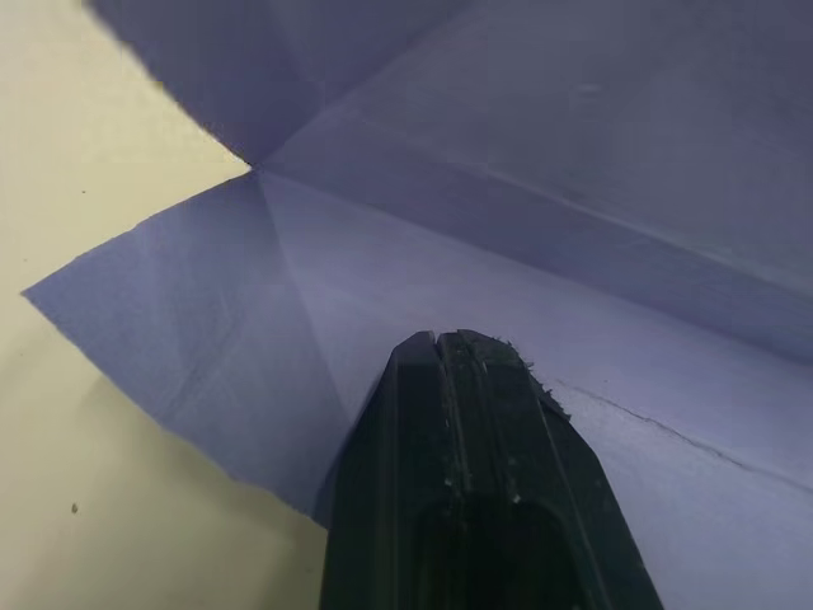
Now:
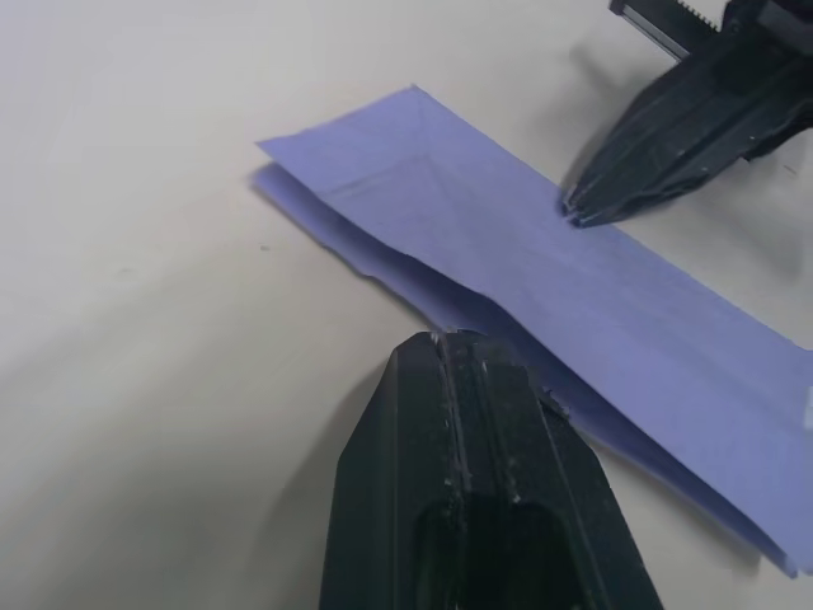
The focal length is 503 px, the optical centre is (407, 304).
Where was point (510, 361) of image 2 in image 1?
on the gripper
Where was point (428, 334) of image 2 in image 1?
on the gripper
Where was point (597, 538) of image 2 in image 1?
on the gripper
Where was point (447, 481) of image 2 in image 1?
on the gripper
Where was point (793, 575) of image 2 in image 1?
out of view
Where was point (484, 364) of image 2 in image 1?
on the gripper
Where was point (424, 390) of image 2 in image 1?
on the gripper
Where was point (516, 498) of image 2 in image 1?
on the gripper
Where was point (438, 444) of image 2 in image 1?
on the gripper
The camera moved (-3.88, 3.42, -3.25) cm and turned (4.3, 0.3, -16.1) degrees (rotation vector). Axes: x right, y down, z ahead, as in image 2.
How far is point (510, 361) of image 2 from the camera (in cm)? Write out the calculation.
Same point in image 1: it moves with the camera, so can't triangulate
Estimated depth ≈ 7.4 cm
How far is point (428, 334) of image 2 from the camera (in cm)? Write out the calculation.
Same point in image 1: it moves with the camera, so can't triangulate
Estimated depth ≈ 8.6 cm
